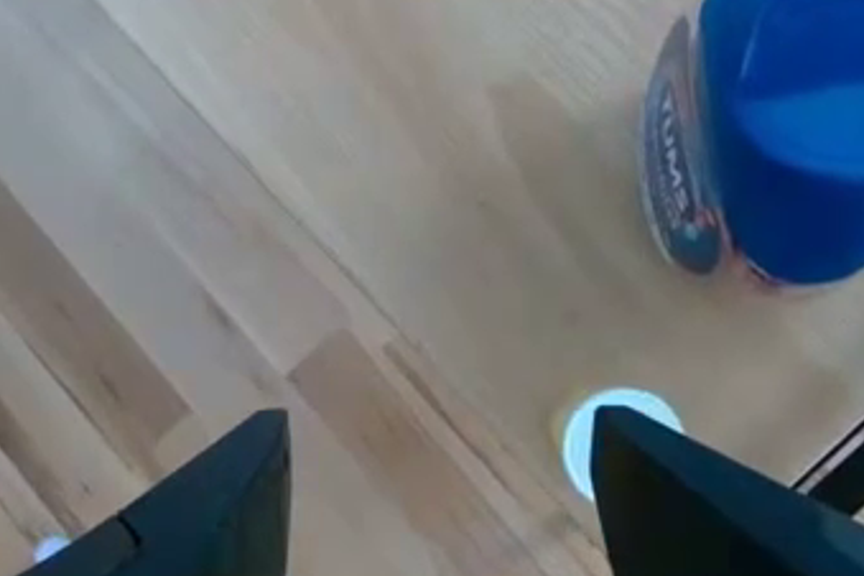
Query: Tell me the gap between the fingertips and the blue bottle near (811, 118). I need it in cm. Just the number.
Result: 9.6
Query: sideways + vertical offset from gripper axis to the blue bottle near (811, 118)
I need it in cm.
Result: right 6.9, then up 3.4
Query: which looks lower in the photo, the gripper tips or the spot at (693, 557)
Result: the spot at (693, 557)
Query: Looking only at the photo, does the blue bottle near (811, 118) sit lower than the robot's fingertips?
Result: no
